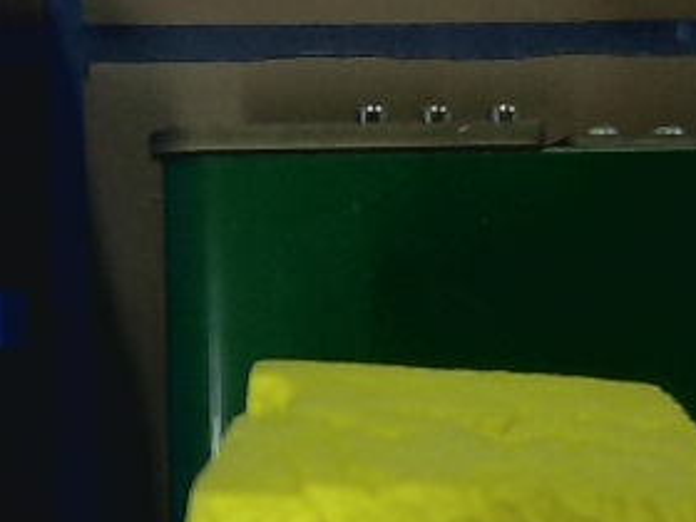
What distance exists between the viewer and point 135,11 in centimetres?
30.4

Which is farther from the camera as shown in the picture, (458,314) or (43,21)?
(43,21)

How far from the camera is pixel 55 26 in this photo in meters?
0.303

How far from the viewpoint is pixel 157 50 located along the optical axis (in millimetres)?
304

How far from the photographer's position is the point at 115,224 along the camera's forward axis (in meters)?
0.302

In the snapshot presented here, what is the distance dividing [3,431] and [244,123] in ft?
0.334

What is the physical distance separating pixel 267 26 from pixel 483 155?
0.310 feet

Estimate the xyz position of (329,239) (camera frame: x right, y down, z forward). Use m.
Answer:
(-0.004, -0.004, 0.235)

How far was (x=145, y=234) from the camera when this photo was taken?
30.3 cm

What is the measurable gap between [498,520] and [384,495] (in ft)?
0.042

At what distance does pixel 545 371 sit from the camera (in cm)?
23.7

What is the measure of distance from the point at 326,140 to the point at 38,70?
0.105 metres

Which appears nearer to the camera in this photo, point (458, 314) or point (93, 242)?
point (458, 314)

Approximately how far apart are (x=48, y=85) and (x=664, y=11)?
0.538ft

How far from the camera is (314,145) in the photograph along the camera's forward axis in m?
0.235

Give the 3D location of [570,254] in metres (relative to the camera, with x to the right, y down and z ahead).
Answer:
(0.046, -0.001, 0.236)

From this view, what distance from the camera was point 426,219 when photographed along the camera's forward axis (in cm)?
23.5

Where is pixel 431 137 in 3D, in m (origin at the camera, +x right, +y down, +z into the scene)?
(0.017, -0.025, 0.236)

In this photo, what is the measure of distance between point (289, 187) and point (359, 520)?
12.1cm

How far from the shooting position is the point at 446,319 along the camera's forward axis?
23.5cm
